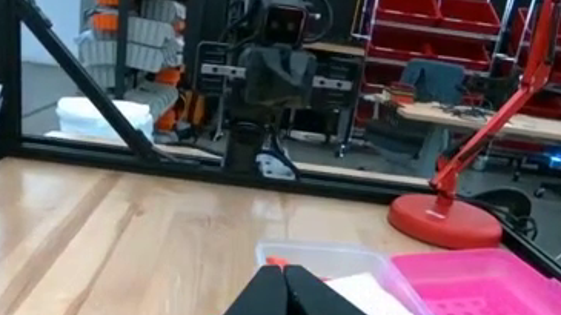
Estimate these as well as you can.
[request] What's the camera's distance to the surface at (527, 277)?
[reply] approximately 0.503 metres
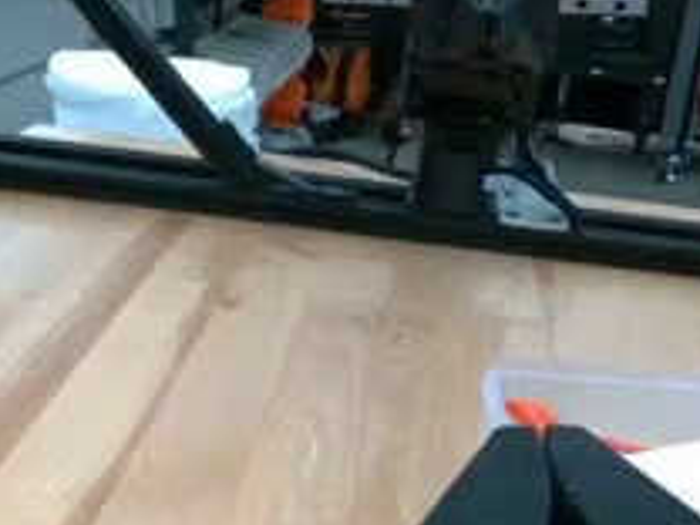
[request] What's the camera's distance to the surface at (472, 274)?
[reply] approximately 0.706 metres
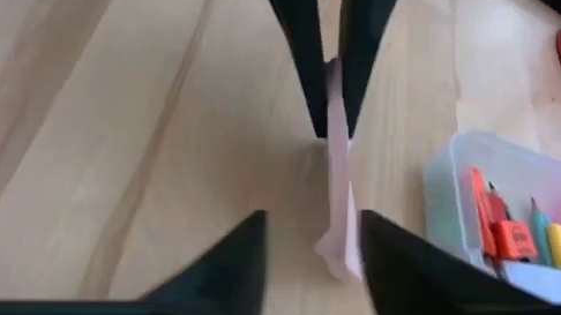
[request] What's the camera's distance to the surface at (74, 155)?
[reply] approximately 0.150 metres
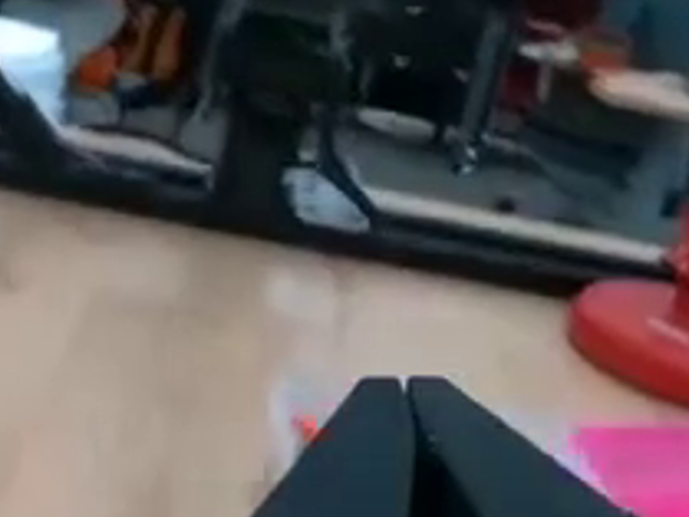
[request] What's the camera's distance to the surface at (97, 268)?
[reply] approximately 0.612 metres
